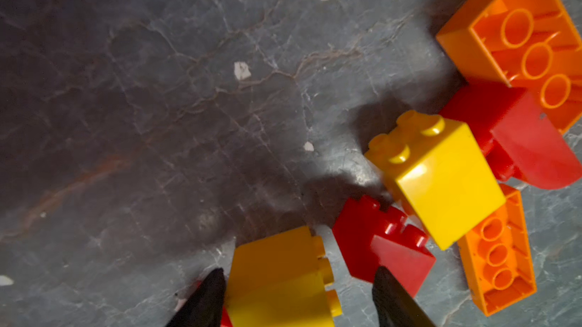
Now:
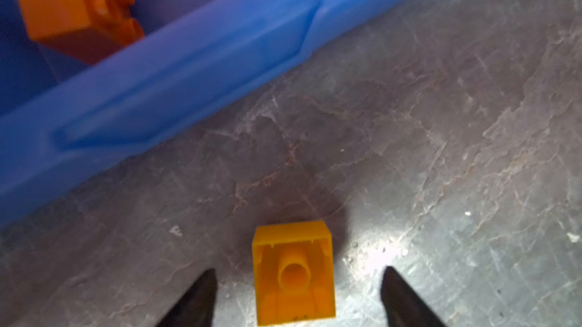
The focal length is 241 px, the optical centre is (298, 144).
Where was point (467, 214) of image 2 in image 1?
out of view
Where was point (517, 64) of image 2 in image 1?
out of view
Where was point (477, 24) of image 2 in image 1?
out of view
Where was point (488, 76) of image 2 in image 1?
out of view
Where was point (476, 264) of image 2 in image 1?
out of view
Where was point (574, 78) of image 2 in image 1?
out of view
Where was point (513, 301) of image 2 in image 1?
out of view
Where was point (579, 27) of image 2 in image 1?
out of view
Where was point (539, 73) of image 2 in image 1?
out of view
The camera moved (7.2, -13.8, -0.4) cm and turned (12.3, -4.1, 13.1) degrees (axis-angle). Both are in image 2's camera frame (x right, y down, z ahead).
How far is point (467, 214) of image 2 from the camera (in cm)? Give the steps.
Match in image 1: out of view, so can't triangulate
Depth by eye ≈ 12.5 cm
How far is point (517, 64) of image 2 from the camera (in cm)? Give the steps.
Match in image 1: out of view, so can't triangulate
Depth by eye ≈ 12.6 cm
